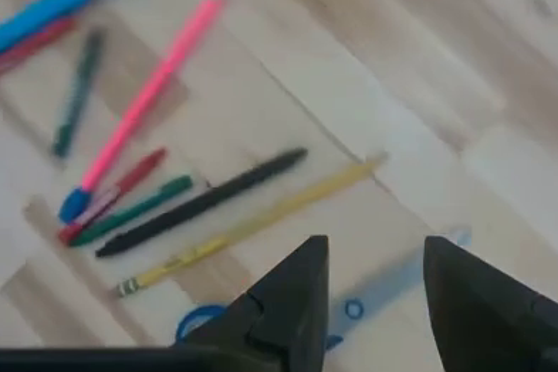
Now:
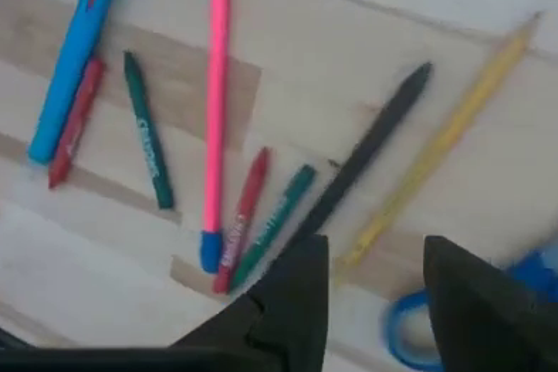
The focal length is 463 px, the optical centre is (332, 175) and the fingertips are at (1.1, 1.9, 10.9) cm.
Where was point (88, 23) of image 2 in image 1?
out of view
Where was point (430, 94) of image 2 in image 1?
[298, 169]
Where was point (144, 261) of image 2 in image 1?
[7, 190]
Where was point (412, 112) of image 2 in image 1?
[280, 175]
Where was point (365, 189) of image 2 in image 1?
[219, 213]
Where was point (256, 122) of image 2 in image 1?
[167, 127]
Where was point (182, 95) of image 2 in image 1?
[121, 81]
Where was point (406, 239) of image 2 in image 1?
[231, 263]
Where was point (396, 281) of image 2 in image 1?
[208, 292]
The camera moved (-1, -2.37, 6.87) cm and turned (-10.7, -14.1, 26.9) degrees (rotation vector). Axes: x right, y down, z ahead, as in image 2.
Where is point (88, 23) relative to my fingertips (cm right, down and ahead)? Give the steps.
In image 1: out of view, so can't triangulate
Estimated depth ≈ 24.4 cm
Right of the camera ≈ -13.0 cm
Down from the camera ≈ -8.1 cm
Offset = (right, down, depth) - fingertips = (-13.0, -8.1, 24.4) - (1.1, 1.9, 10.9) = (-14.1, -10.0, 13.5) cm
Between the fingers? no
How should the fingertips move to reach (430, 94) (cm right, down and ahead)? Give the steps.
In image 1: (298, 169)
Lens distortion: small
Corrected for the turn = (298, 169) rotated by (10.7, 14.1, -26.9) degrees = (390, 73)
Disparity in x = 390 - 430 = -40 px
Pixels from centre = 390 - 332 = 58 px
Depth = (focal length * move right - pixels from centre * move ahead) / disparity = (463 * (-1) - 58 * 6.87) / (-40) = (-463 - 398.46) / (-40) = -861.46 / (-40) = 21.5 cm
Right of the camera = (x - centre x) * depth / focal length = (430 - 332) * 21.5 / 463 = 4.6 cm
Down from the camera = (y - centre y) * depth / focal length = (94 - 175) * 21.5 / 463 = -3.8 cm
Offset = (right, down, depth) - fingertips = (4.6, -3.8, 21.5) - (1.1, 1.9, 10.9) = (3.5, -5.7, 10.6) cm
Between the fingers? no
